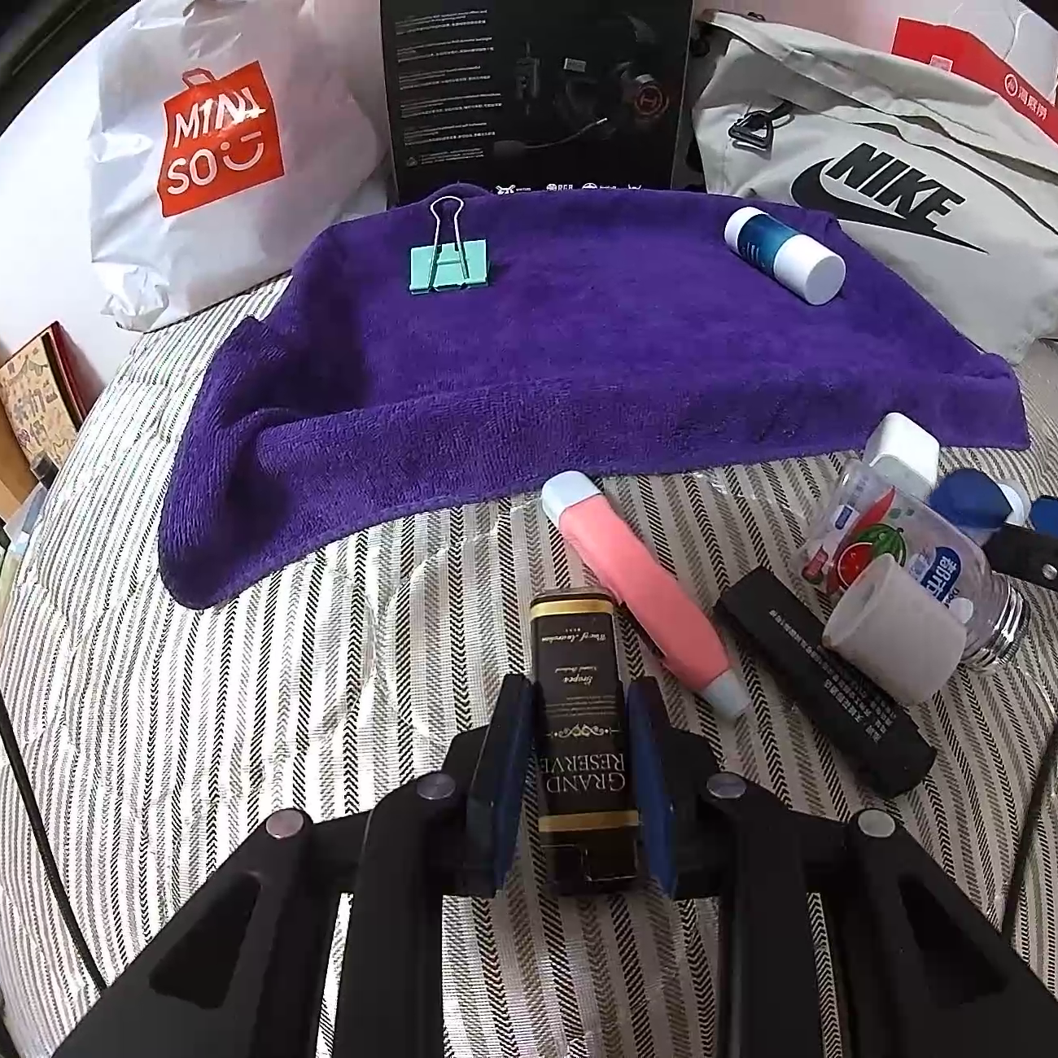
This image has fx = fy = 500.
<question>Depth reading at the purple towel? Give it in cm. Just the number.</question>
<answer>20.1</answer>
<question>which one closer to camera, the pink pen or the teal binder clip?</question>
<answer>pink pen</answer>
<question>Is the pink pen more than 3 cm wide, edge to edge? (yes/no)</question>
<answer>No</answer>
